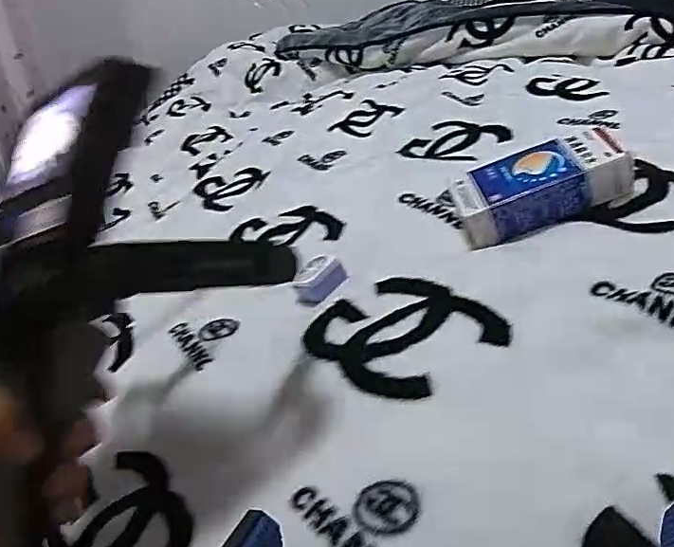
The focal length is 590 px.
Range to the spot at pixel (589, 541)? -> 17.2 cm
Could you estimate how far the spot at pixel (314, 525) is from the camera? -> 21.3 cm
The spot at pixel (396, 503) or the spot at pixel (467, 86): which one is farther away from the camera? -> The spot at pixel (467, 86)
